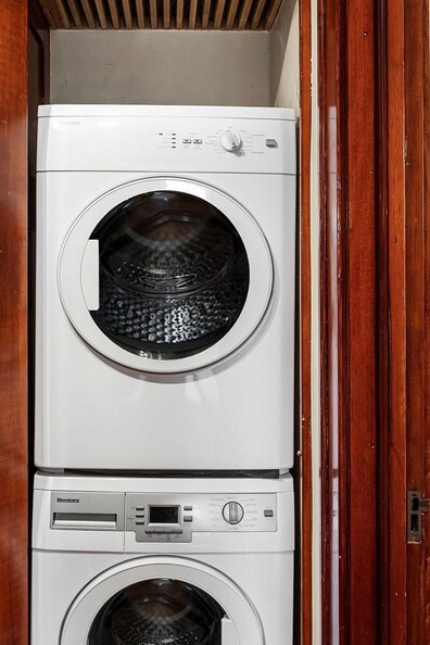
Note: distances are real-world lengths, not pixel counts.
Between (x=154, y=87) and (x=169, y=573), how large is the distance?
1.59 metres

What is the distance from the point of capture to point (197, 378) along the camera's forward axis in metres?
1.65

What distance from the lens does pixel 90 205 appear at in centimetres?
165

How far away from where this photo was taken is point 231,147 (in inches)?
65.5

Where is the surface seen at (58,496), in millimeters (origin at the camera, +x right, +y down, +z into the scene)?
(-376, 418, 1623)

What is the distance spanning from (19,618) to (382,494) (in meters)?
0.87

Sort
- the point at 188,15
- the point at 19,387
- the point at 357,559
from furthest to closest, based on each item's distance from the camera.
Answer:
the point at 188,15, the point at 19,387, the point at 357,559

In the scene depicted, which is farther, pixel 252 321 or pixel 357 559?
pixel 252 321

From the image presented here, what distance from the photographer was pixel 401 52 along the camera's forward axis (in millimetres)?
1254

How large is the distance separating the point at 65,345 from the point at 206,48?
1281 millimetres

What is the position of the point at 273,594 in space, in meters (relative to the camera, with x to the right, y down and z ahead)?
(0.14, 0.65, 1.63)

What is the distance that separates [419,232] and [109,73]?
1487 millimetres

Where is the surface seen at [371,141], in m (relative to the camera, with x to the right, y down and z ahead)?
(0.28, -0.32, 1.27)

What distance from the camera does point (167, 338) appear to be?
1.69m

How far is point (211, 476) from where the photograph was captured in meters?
1.68

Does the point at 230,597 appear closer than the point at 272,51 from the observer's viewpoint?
Yes

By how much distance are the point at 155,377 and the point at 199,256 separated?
317 millimetres

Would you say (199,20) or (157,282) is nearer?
(157,282)

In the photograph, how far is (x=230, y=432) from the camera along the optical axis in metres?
1.66

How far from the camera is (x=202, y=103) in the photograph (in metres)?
2.37

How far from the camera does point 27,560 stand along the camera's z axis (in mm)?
1592

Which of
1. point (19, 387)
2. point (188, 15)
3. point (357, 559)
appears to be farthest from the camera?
point (188, 15)

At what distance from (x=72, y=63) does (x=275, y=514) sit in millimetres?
1638
